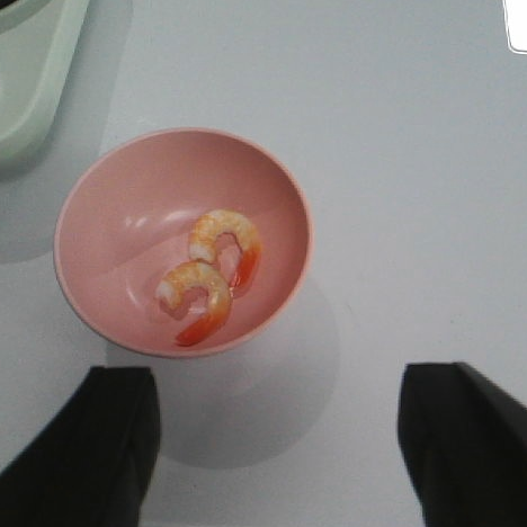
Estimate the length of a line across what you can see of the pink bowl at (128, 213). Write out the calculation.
Actual size ≈ 13.3 cm
Opposite edges: (54, 242), (311, 242)
Size in pixels = 311 − 54 = 257 px
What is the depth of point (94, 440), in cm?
9.6
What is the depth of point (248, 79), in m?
0.41
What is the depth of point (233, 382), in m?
0.32
